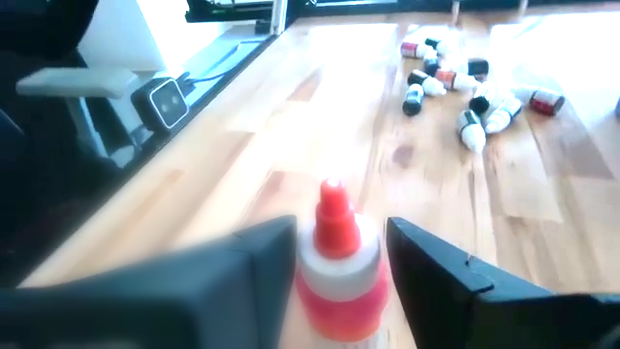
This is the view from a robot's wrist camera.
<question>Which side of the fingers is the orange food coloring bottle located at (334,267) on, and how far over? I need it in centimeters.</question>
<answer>left by 0.5 cm</answer>
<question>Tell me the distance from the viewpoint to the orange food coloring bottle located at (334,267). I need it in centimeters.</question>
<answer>~9.6 cm</answer>
